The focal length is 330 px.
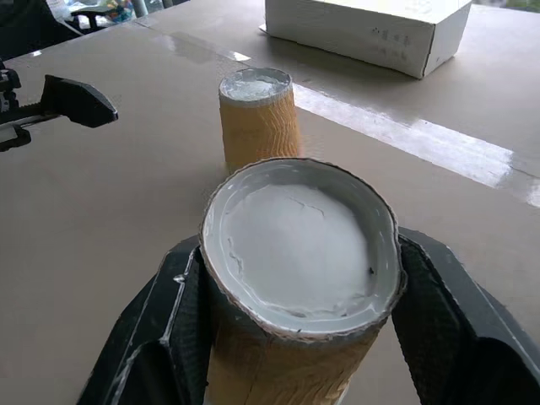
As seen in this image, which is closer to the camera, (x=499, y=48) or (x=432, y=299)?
(x=432, y=299)

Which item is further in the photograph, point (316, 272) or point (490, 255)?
point (490, 255)

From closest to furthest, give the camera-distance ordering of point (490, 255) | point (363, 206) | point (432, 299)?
1. point (432, 299)
2. point (363, 206)
3. point (490, 255)

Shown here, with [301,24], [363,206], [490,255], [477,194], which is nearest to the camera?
[363,206]

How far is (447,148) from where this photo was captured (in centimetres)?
29.0

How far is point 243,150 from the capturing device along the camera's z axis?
0.248 meters

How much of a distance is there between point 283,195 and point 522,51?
46.0 cm

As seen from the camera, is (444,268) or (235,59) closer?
(444,268)

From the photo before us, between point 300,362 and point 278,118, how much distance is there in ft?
0.609

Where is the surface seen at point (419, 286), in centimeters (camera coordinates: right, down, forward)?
(3.5, 1.9, 7.5)

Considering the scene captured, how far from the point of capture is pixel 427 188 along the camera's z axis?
25.9cm

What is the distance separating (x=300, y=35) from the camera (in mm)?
470

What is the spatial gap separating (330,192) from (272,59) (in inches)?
15.96

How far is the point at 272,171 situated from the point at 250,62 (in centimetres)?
40.4

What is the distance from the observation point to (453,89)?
355mm

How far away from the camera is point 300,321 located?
0.232 feet

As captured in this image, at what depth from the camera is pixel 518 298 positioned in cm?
19.1

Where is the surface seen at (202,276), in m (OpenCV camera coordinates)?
(-0.016, 0.018, 0.084)

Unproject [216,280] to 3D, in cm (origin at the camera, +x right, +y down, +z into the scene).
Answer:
(-1.1, 1.7, 7.4)

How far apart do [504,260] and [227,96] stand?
209mm

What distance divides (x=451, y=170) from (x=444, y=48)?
0.640 feet

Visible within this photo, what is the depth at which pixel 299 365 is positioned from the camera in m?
0.072

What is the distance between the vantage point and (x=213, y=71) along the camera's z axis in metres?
0.445
